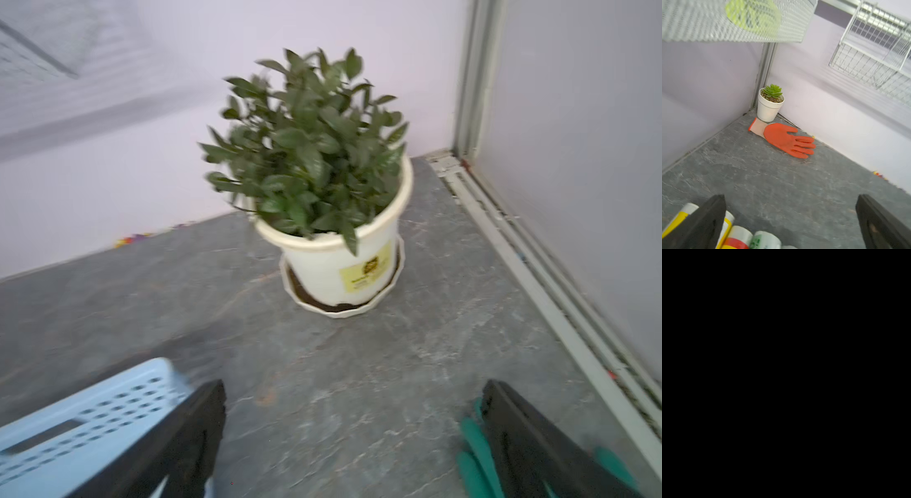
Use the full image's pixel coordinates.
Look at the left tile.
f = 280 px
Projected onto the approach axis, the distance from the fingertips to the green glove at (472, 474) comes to 6.3 cm.
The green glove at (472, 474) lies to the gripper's right.
